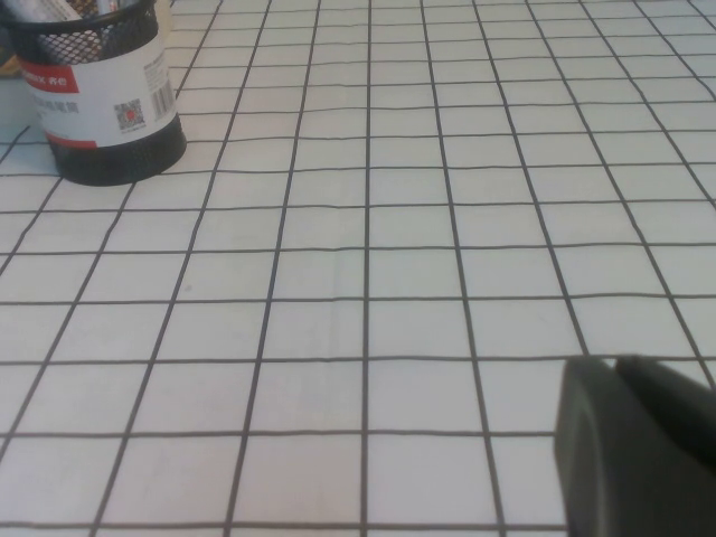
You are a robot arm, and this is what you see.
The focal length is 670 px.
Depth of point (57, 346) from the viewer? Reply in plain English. Looks like 31.4 centimetres.
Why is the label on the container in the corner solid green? The label isn't green; it is mostly white with a red section.
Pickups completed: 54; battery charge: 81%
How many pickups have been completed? 54 pickups have been completed.
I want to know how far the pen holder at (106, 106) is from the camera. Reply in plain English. I'd say 39.3 centimetres.
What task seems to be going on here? No clear task is under way, as the gripper isn't holding anything visible and most of the surface is empty.
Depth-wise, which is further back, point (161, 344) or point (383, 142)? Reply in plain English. Point (383, 142) is further.
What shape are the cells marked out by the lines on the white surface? They look like squares or rectangles laid out in a regular grid.
